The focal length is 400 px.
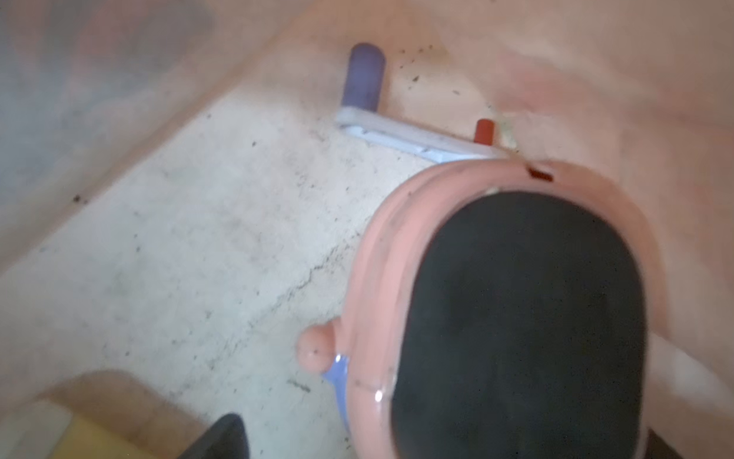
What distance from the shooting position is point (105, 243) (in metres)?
0.212

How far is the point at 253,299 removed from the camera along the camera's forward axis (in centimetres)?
20.2

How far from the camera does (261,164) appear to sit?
0.665ft

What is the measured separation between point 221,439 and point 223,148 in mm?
143

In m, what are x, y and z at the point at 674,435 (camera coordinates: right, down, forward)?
(0.101, 0.063, 0.118)

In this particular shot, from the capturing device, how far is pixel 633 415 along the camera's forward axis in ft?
0.203

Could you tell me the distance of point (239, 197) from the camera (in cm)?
20.3

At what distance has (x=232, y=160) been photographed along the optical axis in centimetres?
20.4

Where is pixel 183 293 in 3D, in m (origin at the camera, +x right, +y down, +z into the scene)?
(-0.086, 0.028, 0.207)

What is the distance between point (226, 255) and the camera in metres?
0.204

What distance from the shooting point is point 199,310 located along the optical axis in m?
0.205

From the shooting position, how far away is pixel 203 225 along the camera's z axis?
205 mm

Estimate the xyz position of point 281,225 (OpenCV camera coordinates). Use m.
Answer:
(-0.040, -0.003, 0.201)
